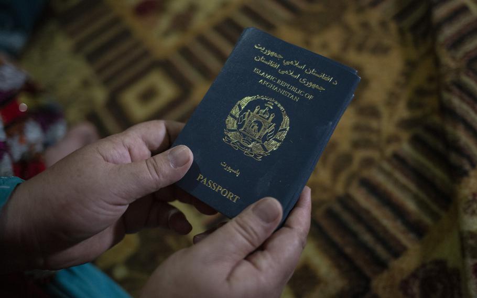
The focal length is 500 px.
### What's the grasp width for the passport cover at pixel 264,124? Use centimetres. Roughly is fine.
8 cm

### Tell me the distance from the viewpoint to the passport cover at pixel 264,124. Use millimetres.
327 mm

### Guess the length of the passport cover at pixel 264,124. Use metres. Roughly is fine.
0.12 m

